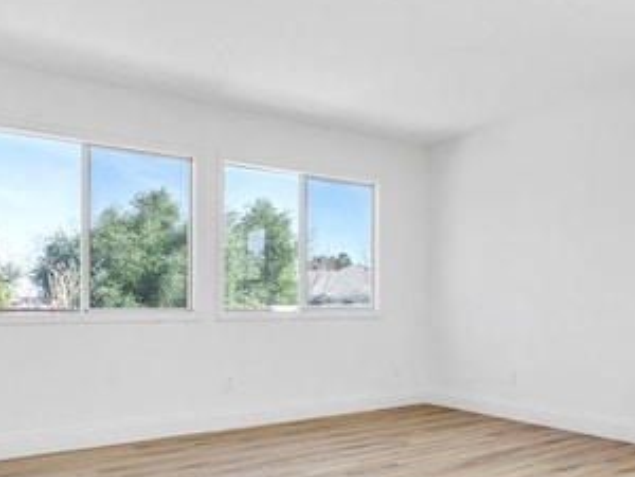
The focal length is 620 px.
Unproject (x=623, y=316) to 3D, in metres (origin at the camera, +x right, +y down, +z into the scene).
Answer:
(2.31, 0.59, 4.48)

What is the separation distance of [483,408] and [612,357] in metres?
1.40

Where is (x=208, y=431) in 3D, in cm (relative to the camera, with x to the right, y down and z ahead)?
(-85, 154, 488)

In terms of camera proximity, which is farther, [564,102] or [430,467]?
[564,102]

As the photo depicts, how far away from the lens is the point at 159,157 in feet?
16.6

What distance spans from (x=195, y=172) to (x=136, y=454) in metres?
2.21

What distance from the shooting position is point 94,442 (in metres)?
4.43

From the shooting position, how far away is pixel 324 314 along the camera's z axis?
5685mm

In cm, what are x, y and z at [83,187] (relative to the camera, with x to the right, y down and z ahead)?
(-168, -34, 472)

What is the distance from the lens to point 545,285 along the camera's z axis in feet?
16.8

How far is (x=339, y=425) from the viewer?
5.13 metres

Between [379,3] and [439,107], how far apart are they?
6.12ft

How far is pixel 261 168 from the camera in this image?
5523mm

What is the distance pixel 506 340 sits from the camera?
541 centimetres

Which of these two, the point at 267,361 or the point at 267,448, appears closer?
the point at 267,448

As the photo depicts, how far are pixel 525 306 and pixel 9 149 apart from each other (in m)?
4.16

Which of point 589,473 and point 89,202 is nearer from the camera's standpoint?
point 589,473

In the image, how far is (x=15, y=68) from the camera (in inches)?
177

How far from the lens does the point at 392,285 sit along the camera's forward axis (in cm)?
617

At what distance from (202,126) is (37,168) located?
127 cm

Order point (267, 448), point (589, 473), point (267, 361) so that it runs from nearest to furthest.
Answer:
point (589, 473), point (267, 448), point (267, 361)

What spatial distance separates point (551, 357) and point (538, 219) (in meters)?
1.18

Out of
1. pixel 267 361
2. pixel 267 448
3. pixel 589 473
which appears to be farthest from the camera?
pixel 267 361
